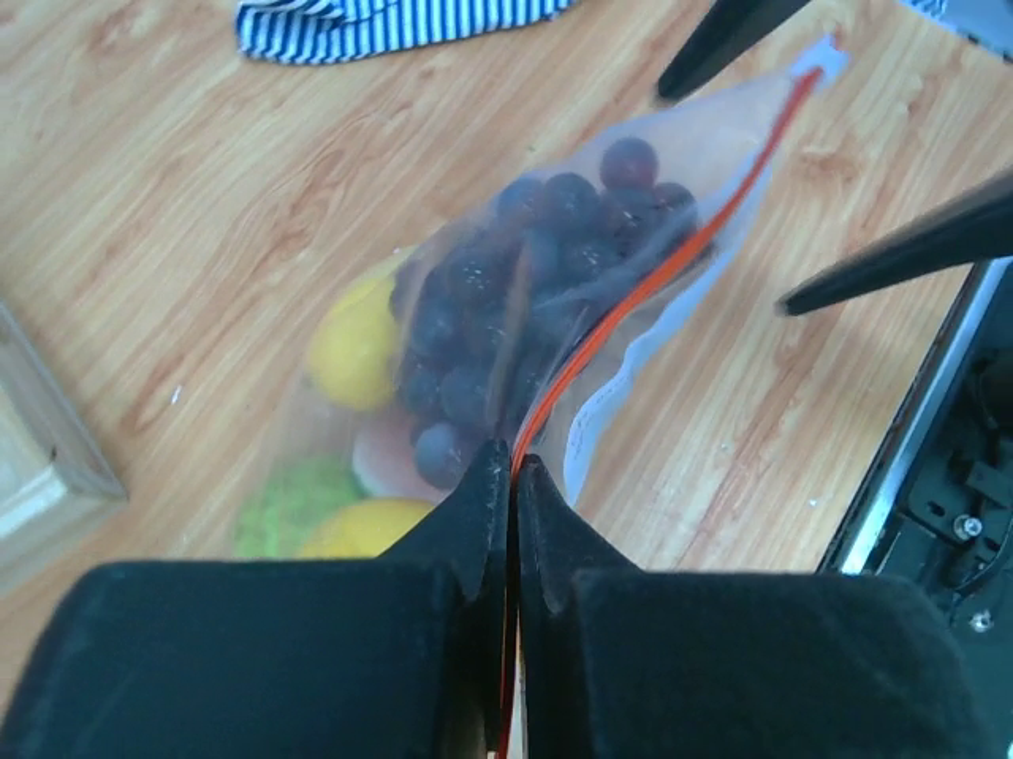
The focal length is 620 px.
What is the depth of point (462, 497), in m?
0.107
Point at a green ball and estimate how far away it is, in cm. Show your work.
Position in the image: (314, 489)
Opposite edges: (267, 480), (311, 533)
Apparent span = sqrt((311 - 267)^2 + (533 - 480)^2) = 69 px
Real span: about 3.9 cm
Distance = focal length * real span / apparent span = 620 * 3.9 / 69 = 35.0 cm
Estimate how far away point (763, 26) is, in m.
0.148
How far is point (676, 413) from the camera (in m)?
0.363
